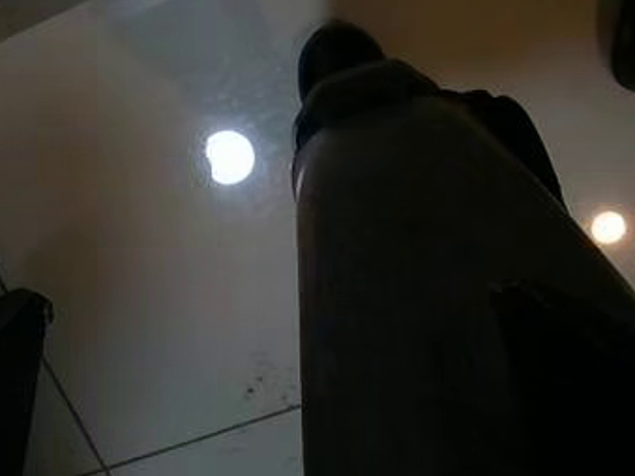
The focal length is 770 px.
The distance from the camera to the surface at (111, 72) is 55.3cm.
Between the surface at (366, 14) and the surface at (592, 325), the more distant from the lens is the surface at (366, 14).
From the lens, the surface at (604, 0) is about 55.6cm away.
